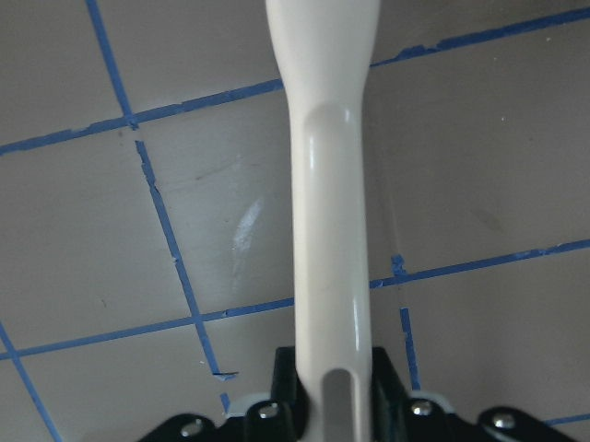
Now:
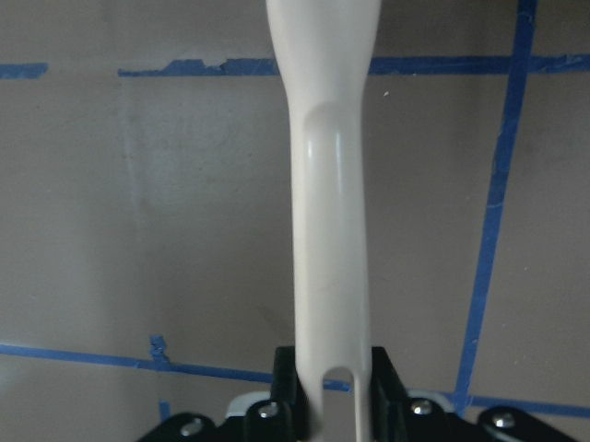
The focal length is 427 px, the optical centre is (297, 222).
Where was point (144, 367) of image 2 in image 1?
[386, 285]
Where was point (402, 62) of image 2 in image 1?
[555, 14]
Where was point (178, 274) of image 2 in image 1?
[411, 202]
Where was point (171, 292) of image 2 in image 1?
[406, 218]
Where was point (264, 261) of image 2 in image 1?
[474, 175]
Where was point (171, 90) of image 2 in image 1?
[402, 69]
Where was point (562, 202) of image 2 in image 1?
out of view
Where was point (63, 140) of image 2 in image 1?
hidden
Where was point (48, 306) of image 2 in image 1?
hidden
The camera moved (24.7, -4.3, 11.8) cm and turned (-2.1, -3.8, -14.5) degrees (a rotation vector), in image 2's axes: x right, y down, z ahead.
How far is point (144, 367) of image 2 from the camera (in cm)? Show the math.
Same point in image 1: (386, 285)
Lens distortion: small
Without the rotation = (386, 285) rotated by (2.1, 3.8, 14.5) degrees = (398, 294)
Parallax in x = 398 - 144 = 254 px
Pixels from centre = 398 - 297 = 101 px
Depth = (focal length * move right - pixels from centre * move ahead) / parallax = (427 * 24.7 - 101 * 11.8) / 254 = (10546.9 - 1191.8) / 254 = 9355.1 / 254 = 36.8 cm
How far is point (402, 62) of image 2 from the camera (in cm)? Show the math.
Same point in image 1: (555, 14)
Lens distortion: small
Without the rotation = (555, 14) rotated by (2.1, 3.8, 14.5) degrees = (650, 64)
Parallax in x = 650 - 402 = 248 px
Pixels from centre = 650 - 297 = 353 px
Depth = (focal length * move right - pixels from centre * move ahead) / parallax = (427 * 24.7 - 353 * 11.8) / 248 = (10546.9 - 4165.4) / 248 = 6381.5 / 248 = 25.7 cm
